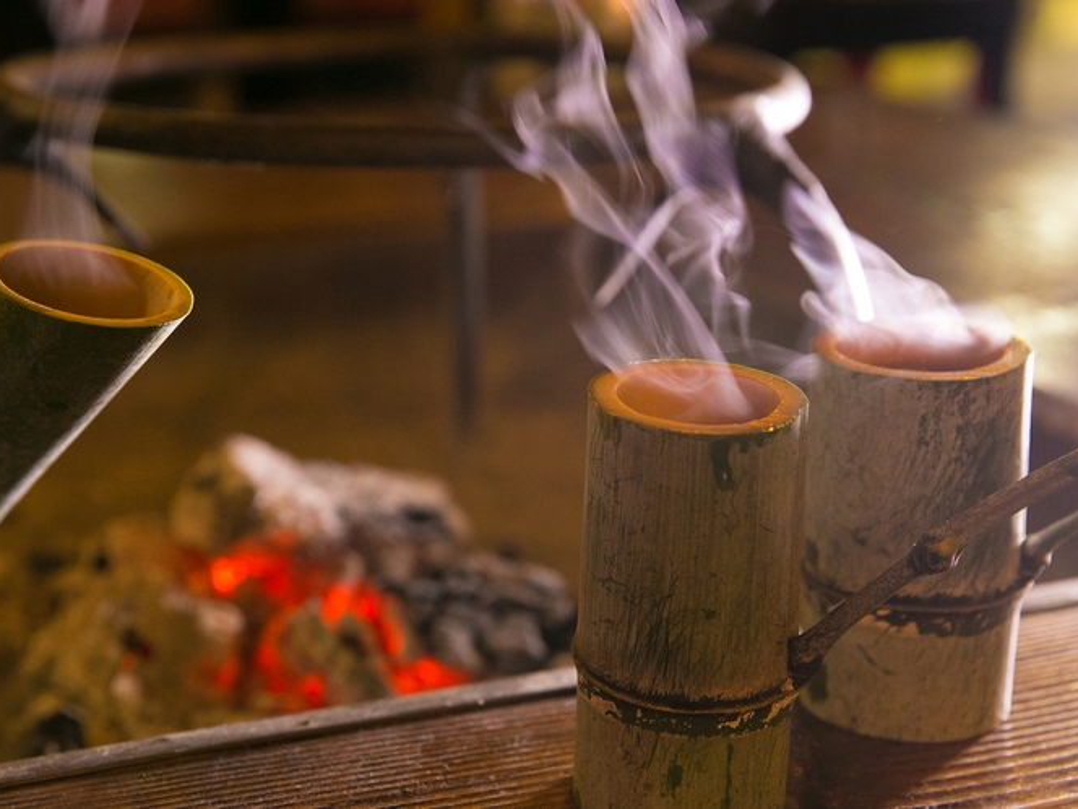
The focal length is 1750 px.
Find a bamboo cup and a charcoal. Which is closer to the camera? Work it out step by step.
Bamboo cup: pixel (879, 517), depth ≈ 53.6 cm
Charcoal: pixel (307, 501), depth ≈ 83.8 cm
Comparison: 53.6 < 83.8
Closer: bamboo cup
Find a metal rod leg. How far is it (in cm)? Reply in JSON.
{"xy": [466, 289], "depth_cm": 100.1}
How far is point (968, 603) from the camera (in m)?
0.538
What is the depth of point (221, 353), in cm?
111.7
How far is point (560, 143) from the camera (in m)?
0.616
